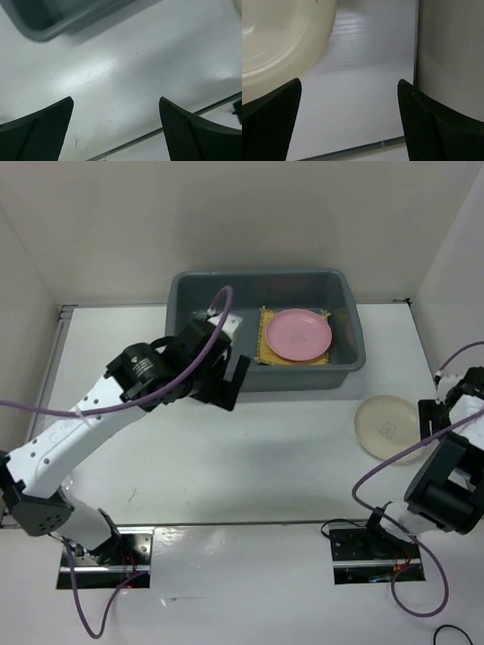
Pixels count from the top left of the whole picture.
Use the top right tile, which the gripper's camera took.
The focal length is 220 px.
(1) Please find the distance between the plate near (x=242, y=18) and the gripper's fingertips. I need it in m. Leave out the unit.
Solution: 0.104
